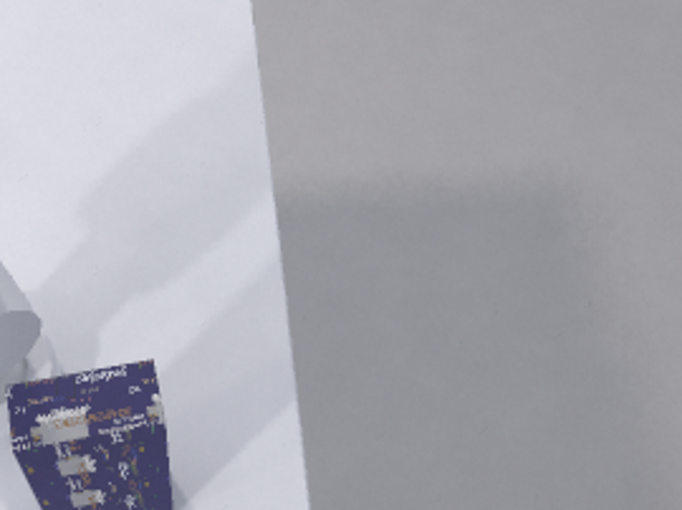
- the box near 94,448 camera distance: 0.5 metres
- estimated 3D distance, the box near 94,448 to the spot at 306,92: 1.6 metres
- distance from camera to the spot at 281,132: 2.1 metres
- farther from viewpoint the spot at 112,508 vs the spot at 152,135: the spot at 152,135
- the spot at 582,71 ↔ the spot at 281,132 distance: 0.7 metres
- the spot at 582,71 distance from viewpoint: 2.2 metres
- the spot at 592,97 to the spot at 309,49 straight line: 0.6 metres
